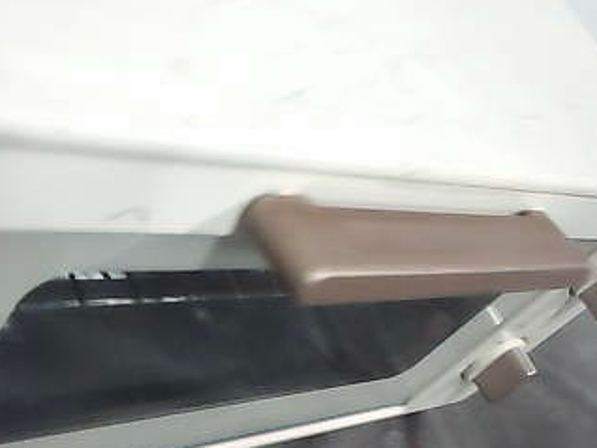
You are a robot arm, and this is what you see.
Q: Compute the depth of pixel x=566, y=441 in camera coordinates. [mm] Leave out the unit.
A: 578
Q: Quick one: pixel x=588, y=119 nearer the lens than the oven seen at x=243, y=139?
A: No.
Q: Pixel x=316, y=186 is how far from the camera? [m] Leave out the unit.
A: 0.210
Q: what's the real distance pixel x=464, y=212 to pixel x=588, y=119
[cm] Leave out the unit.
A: 10.9
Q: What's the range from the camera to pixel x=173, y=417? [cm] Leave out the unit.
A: 31.1
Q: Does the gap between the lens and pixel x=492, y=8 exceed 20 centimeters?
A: Yes.
